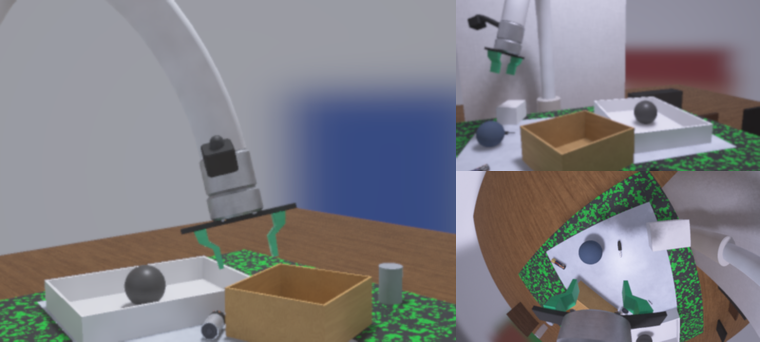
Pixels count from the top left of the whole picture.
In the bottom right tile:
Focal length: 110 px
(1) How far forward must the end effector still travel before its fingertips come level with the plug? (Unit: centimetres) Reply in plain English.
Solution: 14.2 centimeters forward.
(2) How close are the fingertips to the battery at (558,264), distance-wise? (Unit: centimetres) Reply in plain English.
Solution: My estimate: 22.6 centimeters.
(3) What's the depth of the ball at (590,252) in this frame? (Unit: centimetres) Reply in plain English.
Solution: About 23.0 centimeters.
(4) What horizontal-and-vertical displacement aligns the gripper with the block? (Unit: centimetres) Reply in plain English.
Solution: Move the gripper 12.5 centimeters to the right and 3.9 centimeters up.
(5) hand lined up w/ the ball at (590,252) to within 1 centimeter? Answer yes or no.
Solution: no
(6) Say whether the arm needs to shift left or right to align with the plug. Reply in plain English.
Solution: Going by the photo, right.
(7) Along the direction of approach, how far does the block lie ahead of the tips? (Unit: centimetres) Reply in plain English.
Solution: 9.0 centimeters along the approach axis.
